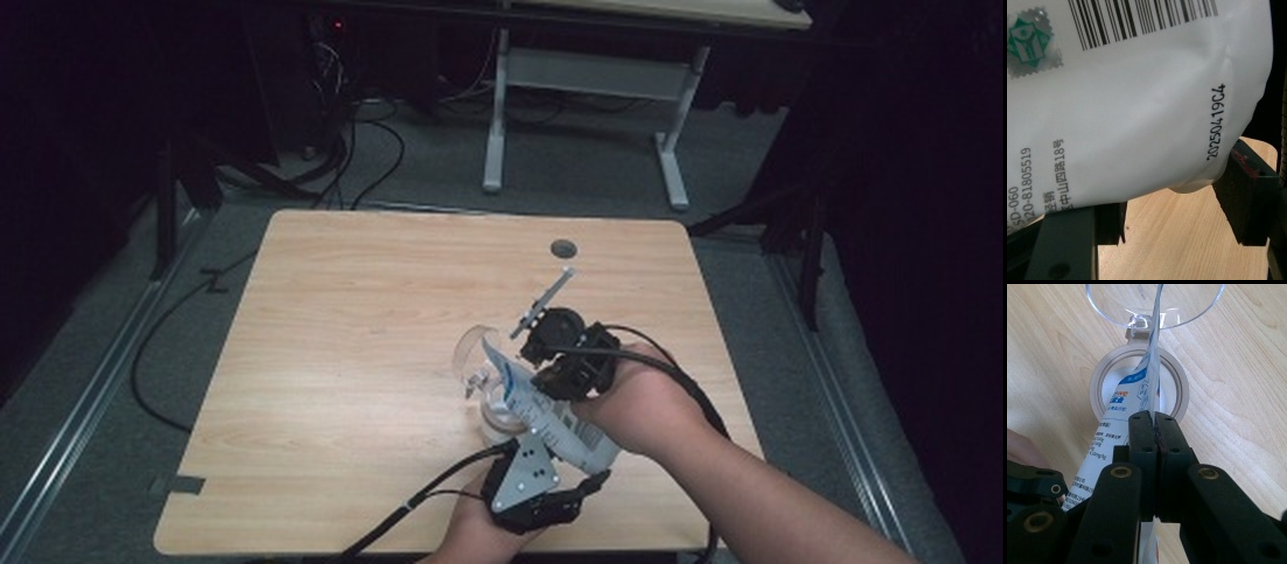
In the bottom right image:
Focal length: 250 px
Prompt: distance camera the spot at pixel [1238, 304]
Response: I'd estimate 12.3 in.

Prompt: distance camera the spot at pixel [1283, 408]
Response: I'd estimate 12.5 in.

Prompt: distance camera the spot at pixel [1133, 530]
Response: I'd estimate 2.1 in.

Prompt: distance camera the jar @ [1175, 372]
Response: I'd estimate 8.0 in.

